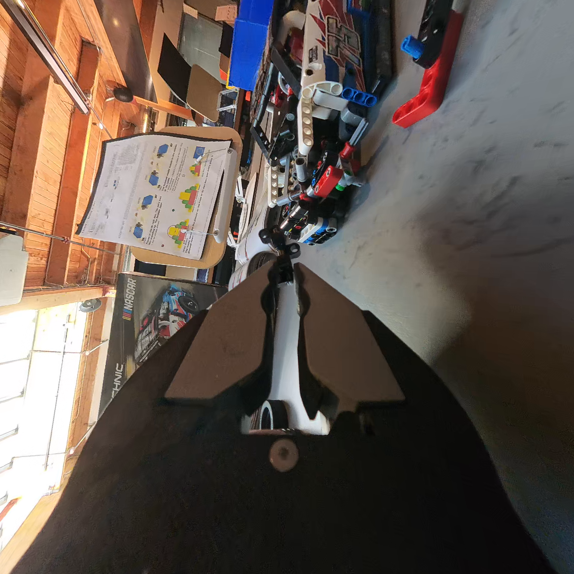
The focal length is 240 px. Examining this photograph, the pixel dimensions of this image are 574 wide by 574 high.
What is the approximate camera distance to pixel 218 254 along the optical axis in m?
0.531

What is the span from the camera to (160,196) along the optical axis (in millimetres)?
570

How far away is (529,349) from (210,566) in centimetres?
9.0

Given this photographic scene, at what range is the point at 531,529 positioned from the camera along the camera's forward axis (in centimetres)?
6.2

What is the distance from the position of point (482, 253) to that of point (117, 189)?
784 mm

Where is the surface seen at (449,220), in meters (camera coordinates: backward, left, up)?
(-0.097, -0.066, 0.027)

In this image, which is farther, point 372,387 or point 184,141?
point 184,141

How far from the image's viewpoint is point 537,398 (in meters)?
0.065

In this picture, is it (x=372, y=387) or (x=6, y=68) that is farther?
(x=6, y=68)

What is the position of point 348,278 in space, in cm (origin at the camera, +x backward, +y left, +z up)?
(-15.9, -4.0, 0.6)

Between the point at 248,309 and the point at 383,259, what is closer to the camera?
the point at 248,309

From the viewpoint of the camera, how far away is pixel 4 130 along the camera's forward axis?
3190mm

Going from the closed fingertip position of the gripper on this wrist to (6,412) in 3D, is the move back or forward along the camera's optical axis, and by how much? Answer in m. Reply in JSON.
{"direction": "forward", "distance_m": 4.512}

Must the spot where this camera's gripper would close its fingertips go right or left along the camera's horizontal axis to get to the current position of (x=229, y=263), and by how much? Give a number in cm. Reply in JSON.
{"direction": "left", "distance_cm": 45.7}

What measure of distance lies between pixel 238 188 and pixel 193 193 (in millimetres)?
136

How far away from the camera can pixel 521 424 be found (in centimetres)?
6.7

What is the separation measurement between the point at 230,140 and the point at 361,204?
51.6 cm

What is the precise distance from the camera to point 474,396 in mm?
79

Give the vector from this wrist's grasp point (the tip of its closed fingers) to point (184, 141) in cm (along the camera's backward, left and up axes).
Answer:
(-42.6, 24.5, 33.4)

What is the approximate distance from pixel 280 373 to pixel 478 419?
188mm

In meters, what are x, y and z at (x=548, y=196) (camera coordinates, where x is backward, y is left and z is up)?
(-0.069, -0.075, 0.026)

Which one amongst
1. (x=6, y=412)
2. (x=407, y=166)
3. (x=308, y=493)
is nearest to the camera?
(x=308, y=493)

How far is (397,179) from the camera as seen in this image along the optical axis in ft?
0.421

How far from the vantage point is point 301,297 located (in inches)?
4.18

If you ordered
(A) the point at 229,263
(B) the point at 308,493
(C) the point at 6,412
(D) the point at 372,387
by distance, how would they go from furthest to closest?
(C) the point at 6,412 > (A) the point at 229,263 > (D) the point at 372,387 > (B) the point at 308,493

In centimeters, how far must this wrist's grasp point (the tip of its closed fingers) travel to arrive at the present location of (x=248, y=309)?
6.4

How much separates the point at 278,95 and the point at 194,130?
0.449 metres
